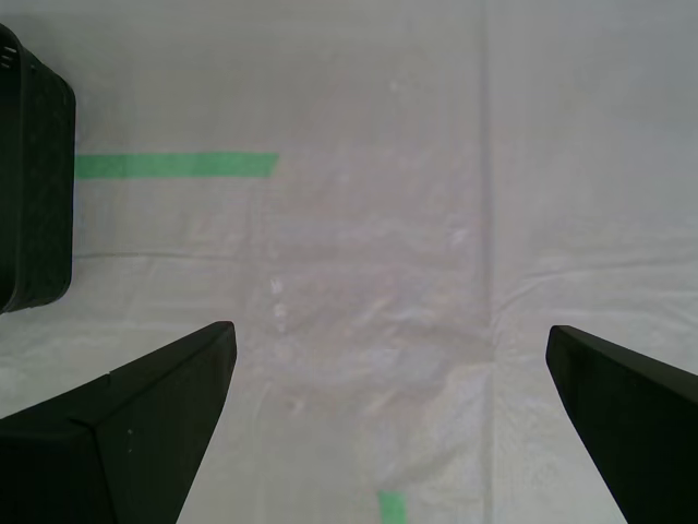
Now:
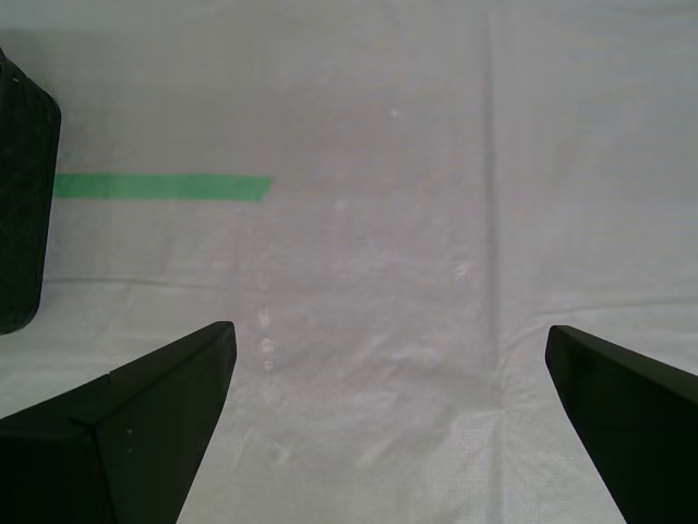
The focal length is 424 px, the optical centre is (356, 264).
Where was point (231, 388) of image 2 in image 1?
[249, 348]
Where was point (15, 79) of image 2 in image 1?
[33, 67]
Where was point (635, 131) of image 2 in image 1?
[626, 98]
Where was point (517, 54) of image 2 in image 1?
[513, 23]
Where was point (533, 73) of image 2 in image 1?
[529, 42]
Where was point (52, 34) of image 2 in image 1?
[60, 16]
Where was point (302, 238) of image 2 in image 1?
[308, 210]
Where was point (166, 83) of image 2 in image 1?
[172, 63]
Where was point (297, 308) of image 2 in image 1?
[306, 275]
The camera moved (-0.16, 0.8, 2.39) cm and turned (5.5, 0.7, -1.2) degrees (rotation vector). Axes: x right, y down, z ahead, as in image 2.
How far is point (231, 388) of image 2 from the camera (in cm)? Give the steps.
Same point in image 1: (249, 348)
Lens distortion: small
Without the rotation = (249, 348) rotated by (-5.5, -0.7, 1.2) degrees = (239, 389)
Disparity in x = 239 - 231 = 8 px, too small to triangulate
Depth by eye ≈ 28.9 cm
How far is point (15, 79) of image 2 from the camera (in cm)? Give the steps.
Same point in image 1: (33, 67)
Lens distortion: small
Without the rotation = (33, 67) rotated by (-5.5, -0.7, 1.2) degrees = (41, 107)
Disparity in y = 107 - 79 = 28 px
Pixels from centre = 107 - 264 = -157 px
Depth = (focal length × move down - pixels from centre × move ahead) / disparity = (424 × 0.8 - (-157) × 2.39) / 28 = (339.2 - (-375.23)) / 28 = 714.43 / 28 = 25.5 cm
